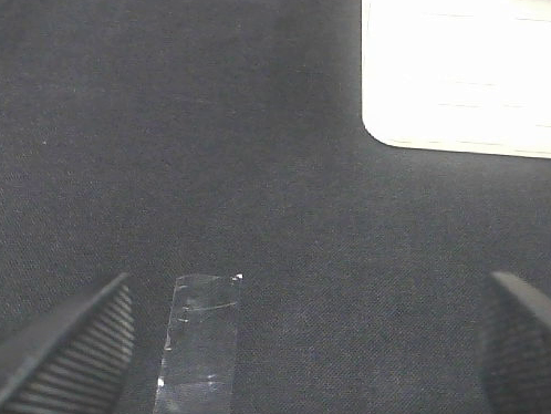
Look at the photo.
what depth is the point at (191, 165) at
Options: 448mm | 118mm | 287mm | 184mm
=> 448mm
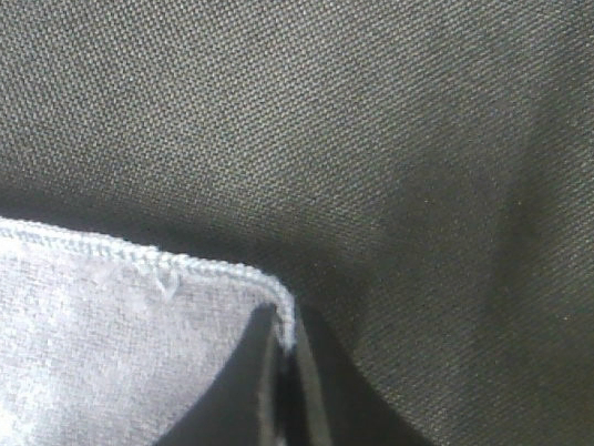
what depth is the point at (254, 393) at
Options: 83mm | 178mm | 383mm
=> 83mm
